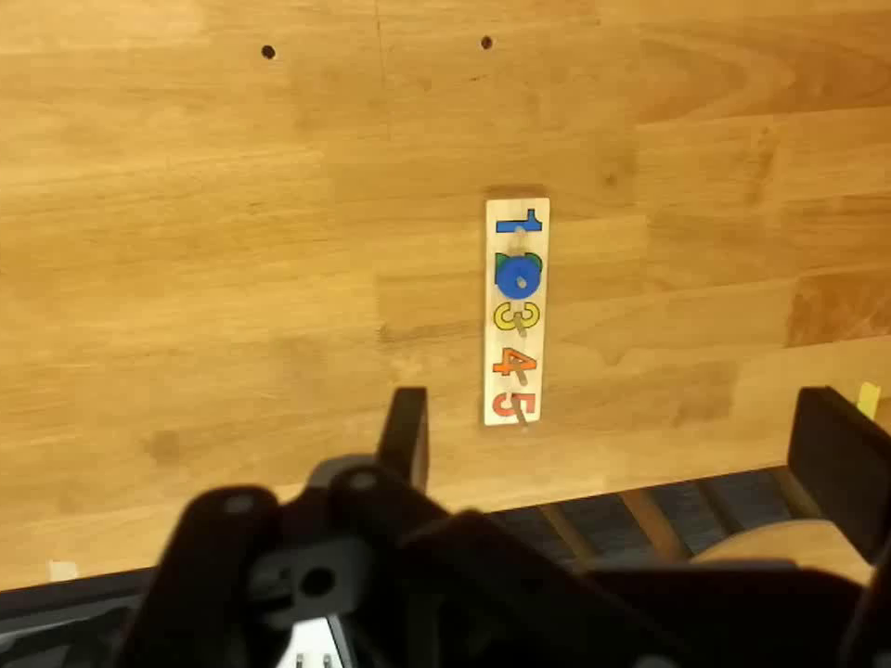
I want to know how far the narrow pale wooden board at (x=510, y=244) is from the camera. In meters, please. about 0.582 m
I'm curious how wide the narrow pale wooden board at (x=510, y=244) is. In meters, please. about 0.057 m
